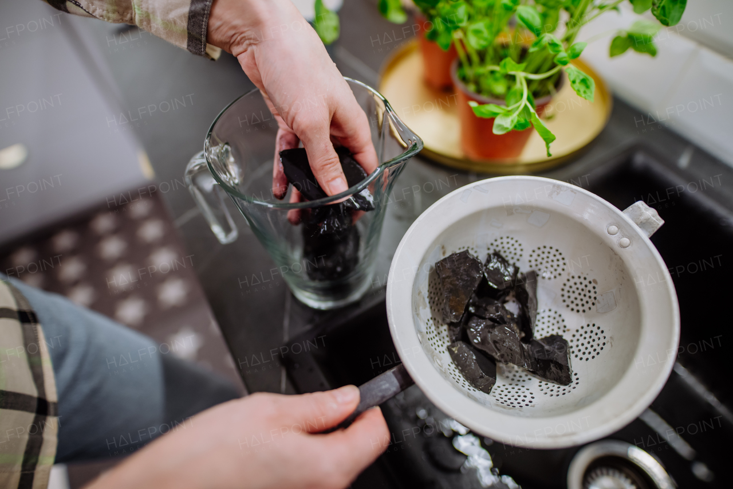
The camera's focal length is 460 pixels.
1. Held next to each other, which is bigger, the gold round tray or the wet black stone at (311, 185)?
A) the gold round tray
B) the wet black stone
A) the gold round tray
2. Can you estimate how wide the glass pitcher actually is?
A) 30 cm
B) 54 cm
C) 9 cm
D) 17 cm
D) 17 cm
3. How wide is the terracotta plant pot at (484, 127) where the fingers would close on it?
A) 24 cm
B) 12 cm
B) 12 cm
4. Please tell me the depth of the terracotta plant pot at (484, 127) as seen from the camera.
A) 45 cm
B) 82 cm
A) 45 cm
